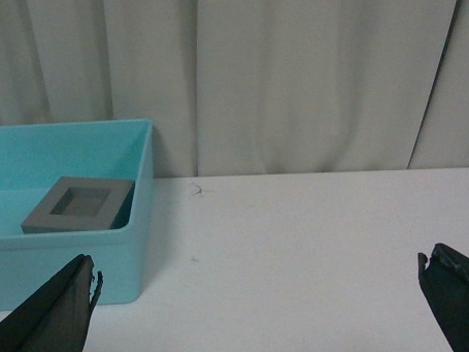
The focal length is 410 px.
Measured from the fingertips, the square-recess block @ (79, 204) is 38 cm away.
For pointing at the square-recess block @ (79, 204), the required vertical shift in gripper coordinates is down.
